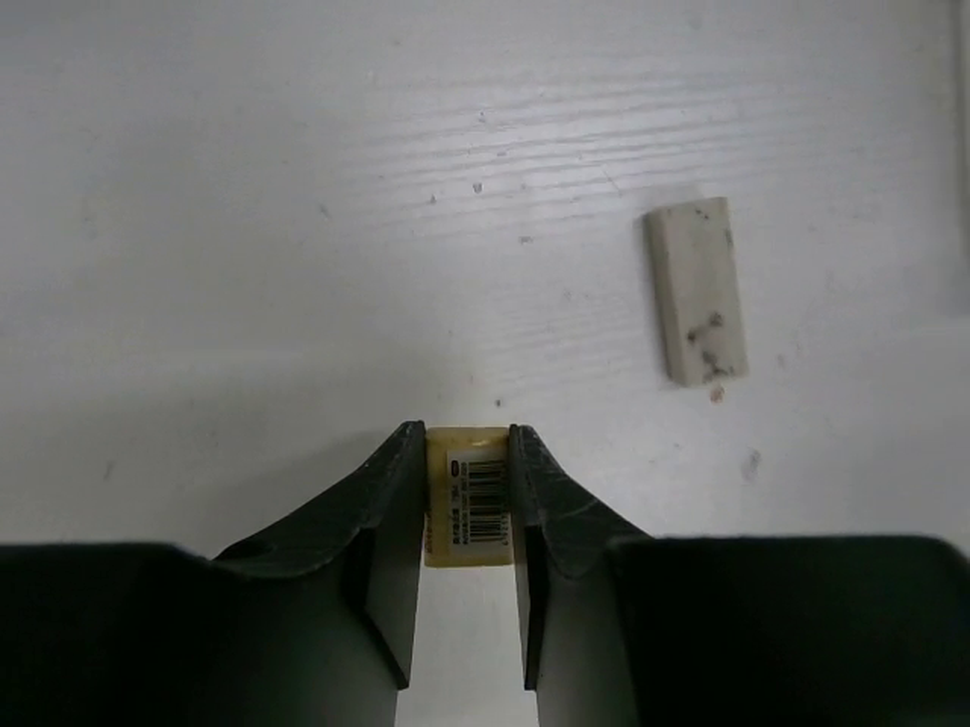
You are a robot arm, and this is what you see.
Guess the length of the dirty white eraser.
around 53 mm
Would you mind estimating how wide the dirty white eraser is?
Probably around 23 mm.
